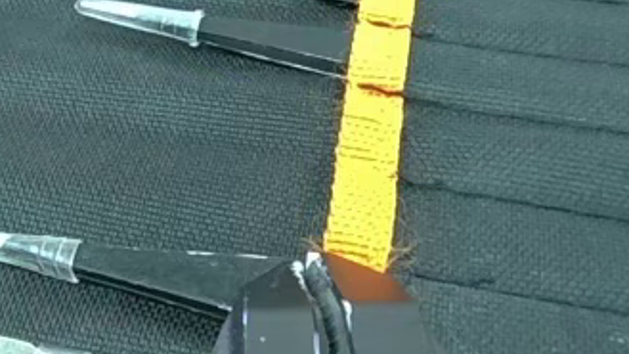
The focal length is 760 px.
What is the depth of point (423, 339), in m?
0.08
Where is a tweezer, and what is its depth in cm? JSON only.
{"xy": [314, 48], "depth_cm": 13.0}
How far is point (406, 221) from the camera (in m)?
0.11
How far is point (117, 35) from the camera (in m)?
0.14
